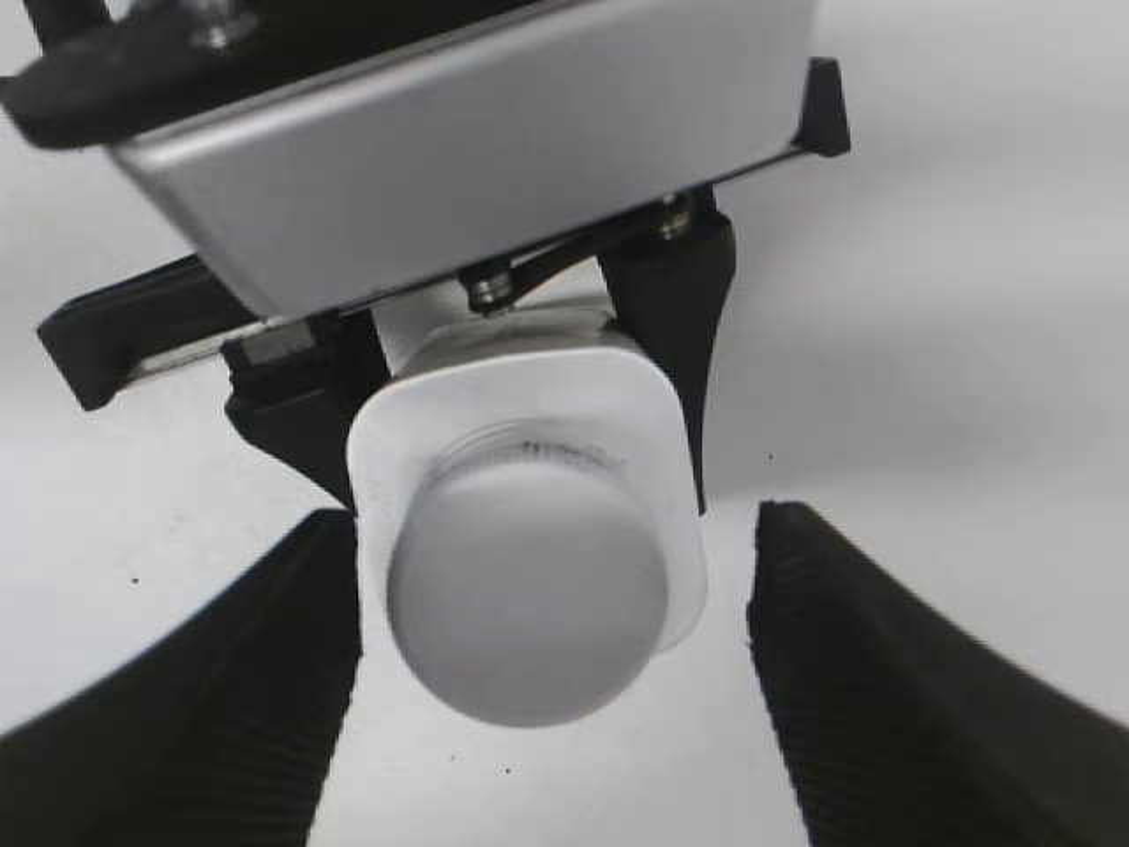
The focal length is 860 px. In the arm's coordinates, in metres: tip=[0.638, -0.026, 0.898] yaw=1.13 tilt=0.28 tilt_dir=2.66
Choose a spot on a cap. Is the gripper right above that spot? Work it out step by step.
Cap: pixel (531, 609)
Spot straight below the gripper: (560, 572)
Error right in the image: about -0.004 m
Error up in the image: about -0.004 m
Image right, in the arm's axes = (cos(yaw), sin(yaw)) = (cos(1.13), sin(1.13)) = (0.427, 0.904)
Image up, in the arm's axes = (-sin(yaw), cos(yaw)) = (-0.904, 0.427)
Move = error right * image right + error up * image up = -0.004 * (0.427, 0.904) + (-0.004) * (-0.904, 0.427) = (0.002, -0.005) m
Target = tip + move = (0.638, -0.026) + (0.002, -0.005) = (0.640, -0.031) m
Length of the move = sqrt(0.002^2 + (-0.005)^2) = 0.005 m
Lined up (within 0.02 m)? 0.005 < 0.02, so yes
